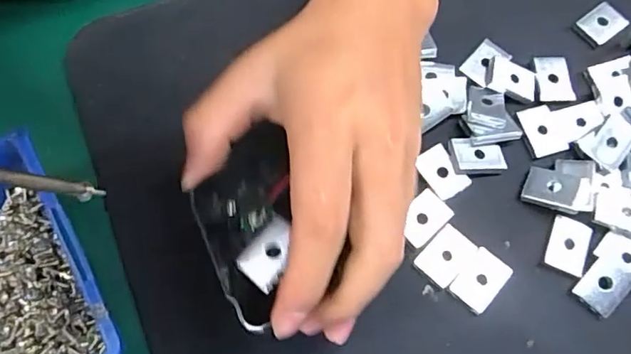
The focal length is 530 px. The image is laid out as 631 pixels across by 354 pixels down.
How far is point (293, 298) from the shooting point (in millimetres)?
189

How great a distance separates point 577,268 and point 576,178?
46 millimetres

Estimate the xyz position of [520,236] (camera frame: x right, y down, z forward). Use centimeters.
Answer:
(10.6, 3.1, 27.4)

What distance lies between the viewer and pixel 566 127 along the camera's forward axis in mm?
292

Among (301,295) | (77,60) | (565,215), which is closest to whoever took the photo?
(301,295)

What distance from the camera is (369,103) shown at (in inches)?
7.93

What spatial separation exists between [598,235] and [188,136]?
0.210m

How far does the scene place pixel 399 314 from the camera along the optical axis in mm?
257

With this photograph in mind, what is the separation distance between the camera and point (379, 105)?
203mm

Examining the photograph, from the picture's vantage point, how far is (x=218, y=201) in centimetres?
23.6

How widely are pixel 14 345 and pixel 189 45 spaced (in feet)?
0.593

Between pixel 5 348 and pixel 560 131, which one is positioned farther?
pixel 560 131

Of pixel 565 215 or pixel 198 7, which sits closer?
pixel 565 215

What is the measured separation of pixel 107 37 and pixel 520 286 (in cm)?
26.6

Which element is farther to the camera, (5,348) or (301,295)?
(5,348)

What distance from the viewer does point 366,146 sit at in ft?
0.650

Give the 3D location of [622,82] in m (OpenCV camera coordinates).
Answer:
(0.174, -0.054, 0.298)

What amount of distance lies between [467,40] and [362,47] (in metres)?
0.119

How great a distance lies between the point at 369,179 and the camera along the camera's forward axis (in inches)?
7.81

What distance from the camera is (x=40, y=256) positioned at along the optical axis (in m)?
0.244

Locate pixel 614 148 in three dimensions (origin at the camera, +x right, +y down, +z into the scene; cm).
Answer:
(15.9, -1.5, 28.0)

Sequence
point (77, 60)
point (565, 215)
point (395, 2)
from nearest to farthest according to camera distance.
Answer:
1. point (395, 2)
2. point (565, 215)
3. point (77, 60)

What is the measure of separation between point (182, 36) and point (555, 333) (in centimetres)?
25.8
